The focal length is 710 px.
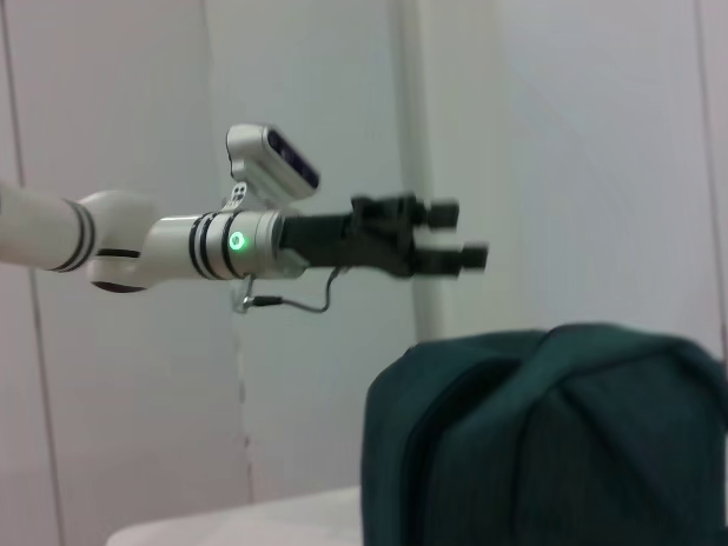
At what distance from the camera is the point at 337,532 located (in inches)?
27.17

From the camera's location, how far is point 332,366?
1437 mm

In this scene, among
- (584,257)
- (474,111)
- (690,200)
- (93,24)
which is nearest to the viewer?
(690,200)

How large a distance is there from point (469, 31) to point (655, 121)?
45.2cm

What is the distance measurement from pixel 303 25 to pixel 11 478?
1043mm

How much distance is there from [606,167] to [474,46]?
37.4 cm

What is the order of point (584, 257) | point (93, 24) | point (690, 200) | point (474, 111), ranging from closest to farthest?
point (690, 200), point (584, 257), point (474, 111), point (93, 24)

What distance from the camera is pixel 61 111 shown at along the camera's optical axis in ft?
4.510

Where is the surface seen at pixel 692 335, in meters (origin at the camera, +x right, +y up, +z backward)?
(0.310, -0.060, -0.678)

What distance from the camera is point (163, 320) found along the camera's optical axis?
4.666 feet

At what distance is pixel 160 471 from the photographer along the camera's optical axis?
1449 millimetres

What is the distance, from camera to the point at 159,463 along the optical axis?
56.98 inches

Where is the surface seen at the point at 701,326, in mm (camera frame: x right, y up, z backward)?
(313, -50, -666)

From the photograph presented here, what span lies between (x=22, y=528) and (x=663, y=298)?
4.248 ft

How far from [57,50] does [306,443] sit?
0.902 m

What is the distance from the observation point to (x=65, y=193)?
1388mm

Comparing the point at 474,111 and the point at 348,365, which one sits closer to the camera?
the point at 474,111

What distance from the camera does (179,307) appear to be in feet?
4.666

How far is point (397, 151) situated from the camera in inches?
54.72

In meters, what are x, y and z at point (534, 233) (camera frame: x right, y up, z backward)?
(0.222, 0.052, -0.930)

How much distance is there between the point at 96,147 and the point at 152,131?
0.365 ft

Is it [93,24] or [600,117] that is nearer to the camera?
[600,117]

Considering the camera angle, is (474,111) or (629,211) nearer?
(629,211)
